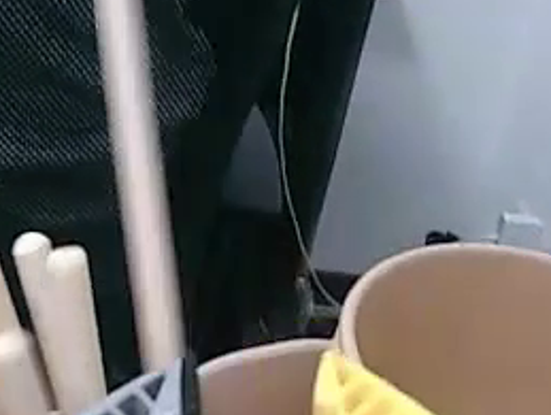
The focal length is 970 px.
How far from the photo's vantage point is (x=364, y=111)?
1.84 meters

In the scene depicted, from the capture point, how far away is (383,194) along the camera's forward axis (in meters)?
1.89

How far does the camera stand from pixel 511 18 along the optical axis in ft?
5.48

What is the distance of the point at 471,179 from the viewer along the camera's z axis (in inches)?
71.12

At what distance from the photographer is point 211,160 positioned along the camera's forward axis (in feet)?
2.25

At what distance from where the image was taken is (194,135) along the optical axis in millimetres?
669

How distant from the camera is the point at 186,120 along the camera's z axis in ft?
2.17

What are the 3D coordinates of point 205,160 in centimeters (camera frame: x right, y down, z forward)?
(-5.0, -3.3, 68.3)

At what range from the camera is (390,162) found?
73.08 inches

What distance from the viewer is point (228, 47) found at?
0.63 m
